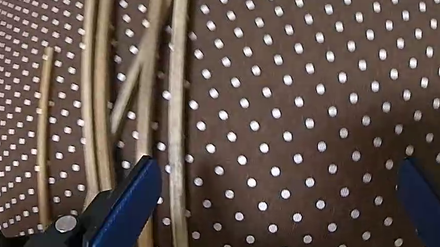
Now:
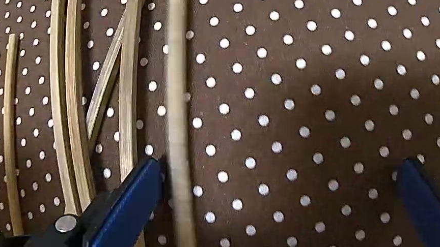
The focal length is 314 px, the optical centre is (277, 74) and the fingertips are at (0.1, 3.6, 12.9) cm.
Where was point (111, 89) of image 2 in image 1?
[133, 96]
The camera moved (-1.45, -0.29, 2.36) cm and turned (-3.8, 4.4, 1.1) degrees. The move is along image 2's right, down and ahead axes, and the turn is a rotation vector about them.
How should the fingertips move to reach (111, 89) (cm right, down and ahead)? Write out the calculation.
Same point in image 1: (133, 96)
Lens distortion: too large to triangulate
Depth ≈ 11.6 cm
Right of the camera ≈ -6.8 cm
Down from the camera ≈ 0.6 cm
Offset = (right, down, depth) - fingertips = (-6.8, 0.6, 11.6) - (0.1, 3.6, 12.9) = (-6.9, -3.0, -1.3) cm
Between the fingers? no
